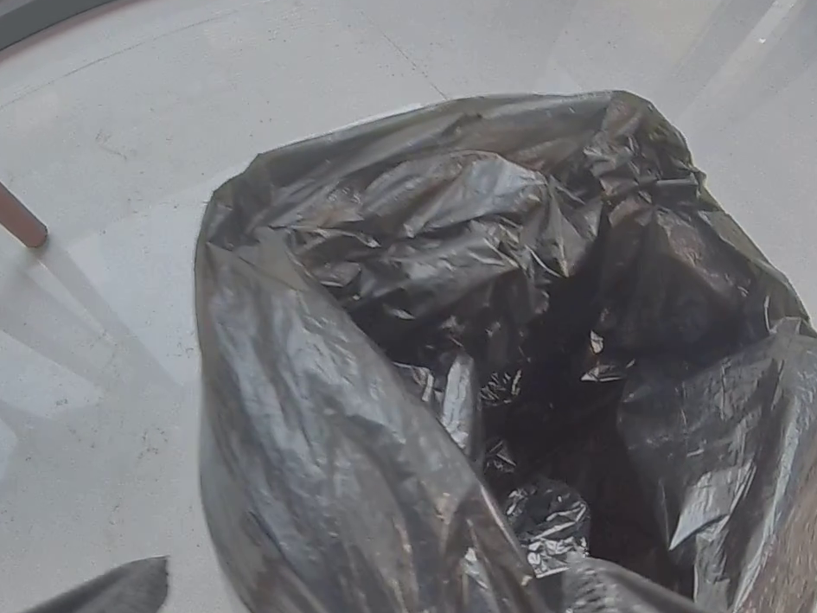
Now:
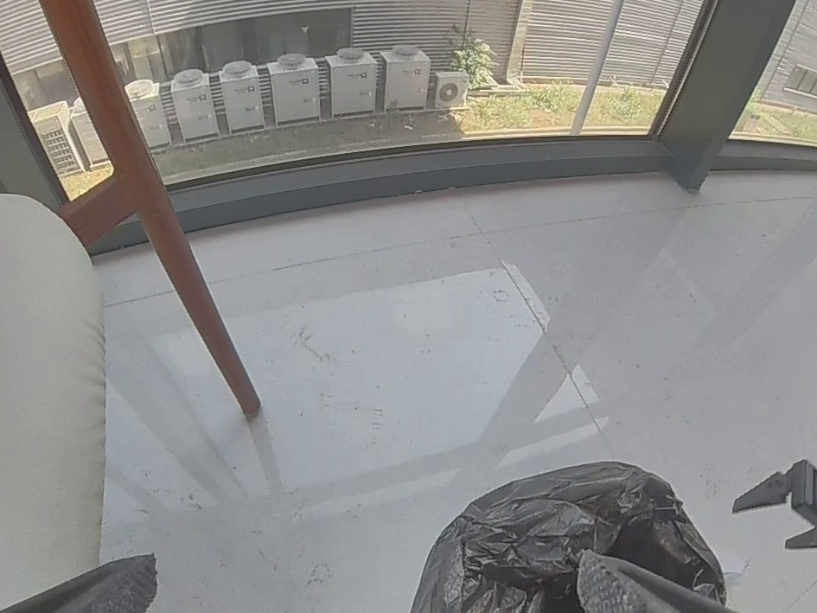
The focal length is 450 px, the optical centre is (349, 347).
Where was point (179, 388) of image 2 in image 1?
out of view
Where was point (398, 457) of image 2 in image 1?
hidden
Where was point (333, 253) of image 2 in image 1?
[140, 39]
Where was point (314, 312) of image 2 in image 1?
[115, 107]
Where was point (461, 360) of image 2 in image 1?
[318, 123]
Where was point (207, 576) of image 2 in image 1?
[11, 478]
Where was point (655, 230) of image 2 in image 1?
out of view
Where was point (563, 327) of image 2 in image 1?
[454, 74]
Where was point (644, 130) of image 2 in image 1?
out of view
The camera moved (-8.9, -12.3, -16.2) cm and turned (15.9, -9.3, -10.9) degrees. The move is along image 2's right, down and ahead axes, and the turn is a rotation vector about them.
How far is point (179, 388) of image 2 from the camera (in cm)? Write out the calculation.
Same point in image 1: out of view, so can't triangulate
Estimated depth ≈ 62.6 cm
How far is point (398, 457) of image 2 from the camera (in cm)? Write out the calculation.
Same point in image 1: hidden, so can't triangulate
Estimated depth ≈ 57.6 cm
